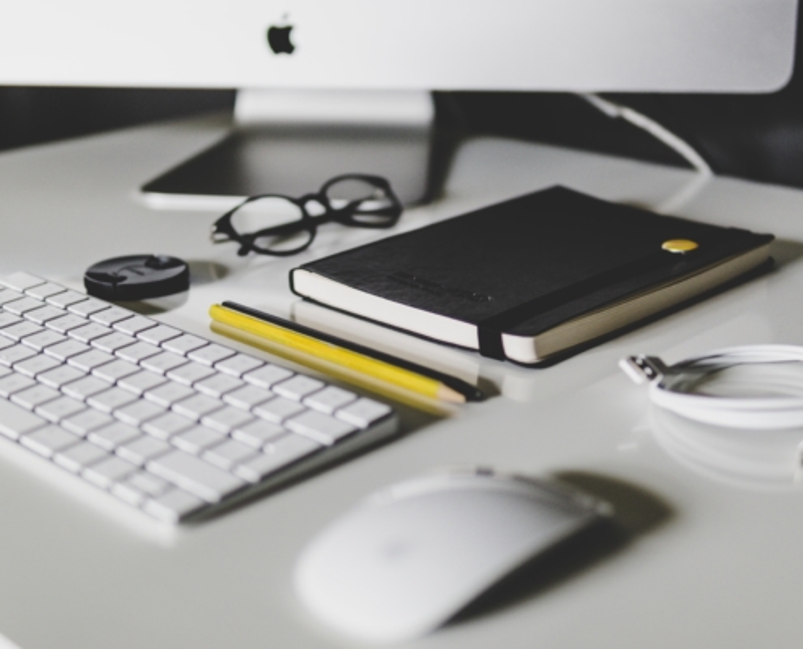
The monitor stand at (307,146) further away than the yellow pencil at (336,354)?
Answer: yes
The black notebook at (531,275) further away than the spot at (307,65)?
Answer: no
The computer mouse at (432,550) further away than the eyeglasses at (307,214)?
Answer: no
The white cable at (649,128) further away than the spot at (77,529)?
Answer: yes
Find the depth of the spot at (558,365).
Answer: approx. 0.633 m
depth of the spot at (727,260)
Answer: approx. 0.698 m
